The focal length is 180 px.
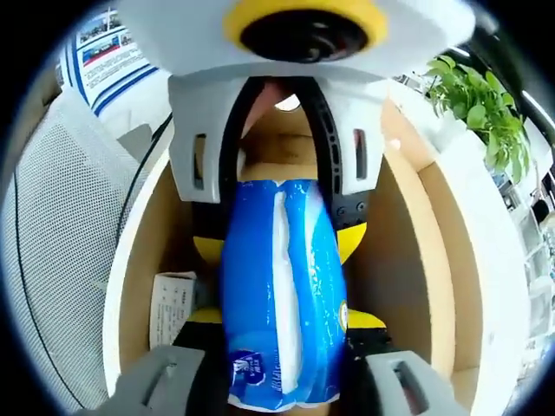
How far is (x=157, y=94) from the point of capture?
1.134 meters

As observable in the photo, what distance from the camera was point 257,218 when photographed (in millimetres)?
88

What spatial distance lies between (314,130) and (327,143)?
0.034 ft

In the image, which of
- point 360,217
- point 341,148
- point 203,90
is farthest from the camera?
point 360,217

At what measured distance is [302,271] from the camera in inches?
3.03

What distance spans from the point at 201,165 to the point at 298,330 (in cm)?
8.5

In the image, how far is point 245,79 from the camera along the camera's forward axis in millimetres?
52

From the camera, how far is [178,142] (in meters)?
0.067

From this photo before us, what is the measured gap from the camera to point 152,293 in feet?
0.280

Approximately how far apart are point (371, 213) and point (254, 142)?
15.0cm

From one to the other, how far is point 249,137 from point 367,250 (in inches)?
6.70

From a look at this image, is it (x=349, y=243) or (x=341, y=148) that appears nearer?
(x=341, y=148)

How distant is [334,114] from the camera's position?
2.54 inches

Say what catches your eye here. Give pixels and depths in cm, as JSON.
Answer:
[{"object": "folded paper slip", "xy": [172, 308], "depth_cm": 8.1}]

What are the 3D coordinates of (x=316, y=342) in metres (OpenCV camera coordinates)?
(0.013, 0.050, 0.063)

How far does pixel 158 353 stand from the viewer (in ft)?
0.140

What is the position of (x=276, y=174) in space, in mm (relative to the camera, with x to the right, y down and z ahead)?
(-11, -57, 210)

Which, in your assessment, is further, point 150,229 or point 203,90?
point 150,229
